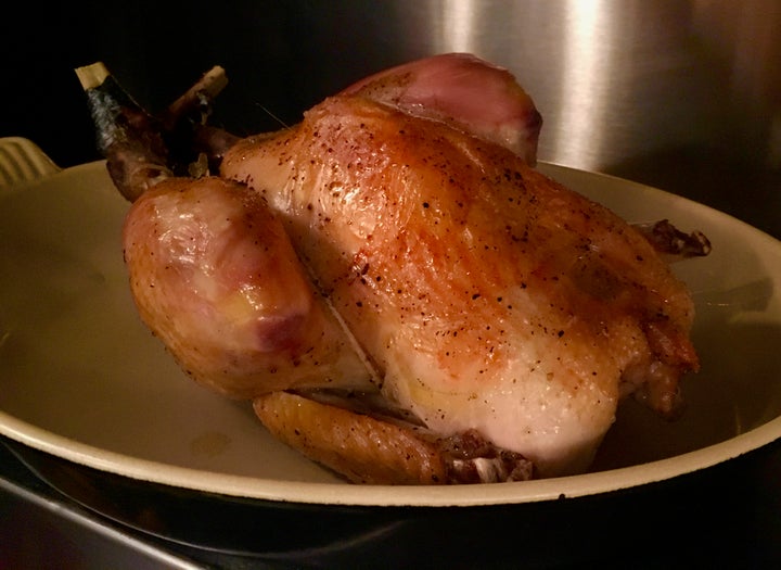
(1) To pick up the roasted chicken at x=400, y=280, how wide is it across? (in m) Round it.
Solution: 0.14
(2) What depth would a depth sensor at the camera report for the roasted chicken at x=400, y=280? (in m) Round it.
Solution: 0.40
